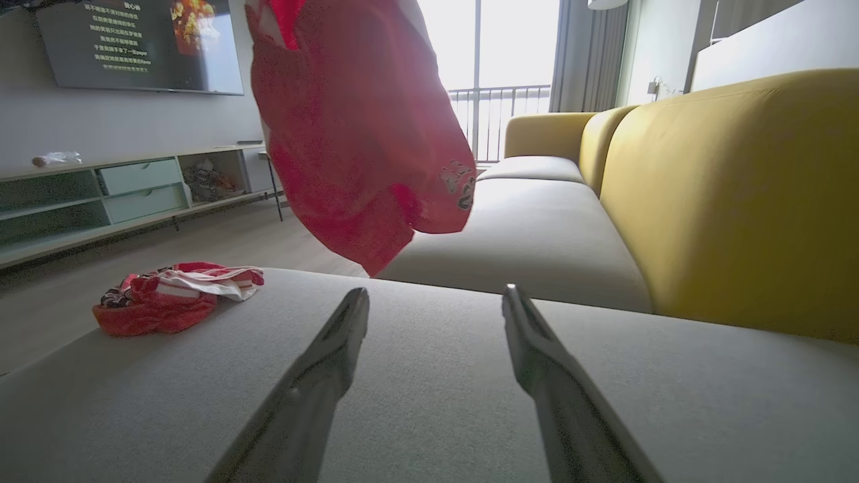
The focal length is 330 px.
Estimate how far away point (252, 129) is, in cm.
275.8
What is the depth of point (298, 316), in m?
0.424
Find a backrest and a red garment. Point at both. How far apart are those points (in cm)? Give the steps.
Backrest: at (729, 200), depth ≈ 42.2 cm
Red garment: at (162, 300), depth ≈ 40.4 cm
Offset across the image ≈ 73.2 cm
Depth offset = 42.2 − 40.4 = 1.8 cm
Straight-line distance = √(offset across the image² + depth offset²) = √(73.2² + 1.8²) = 73.2 cm
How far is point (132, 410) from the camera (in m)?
0.287
